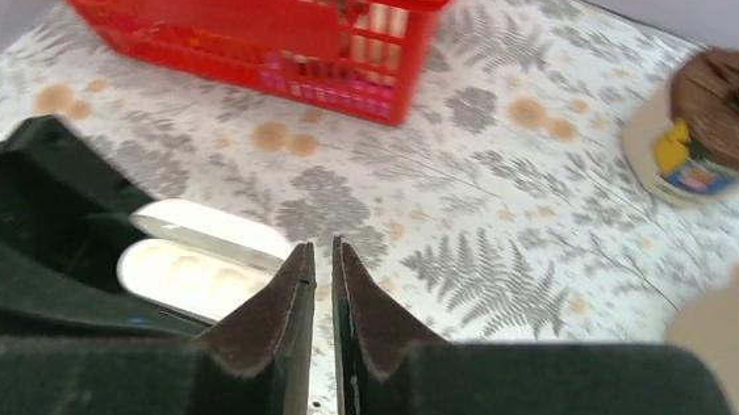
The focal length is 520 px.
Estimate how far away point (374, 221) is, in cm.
53.2
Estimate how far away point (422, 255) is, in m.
0.513
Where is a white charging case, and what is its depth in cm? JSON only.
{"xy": [205, 260], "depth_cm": 19.9}
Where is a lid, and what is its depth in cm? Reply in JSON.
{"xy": [709, 97], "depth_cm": 43.8}
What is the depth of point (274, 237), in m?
0.192
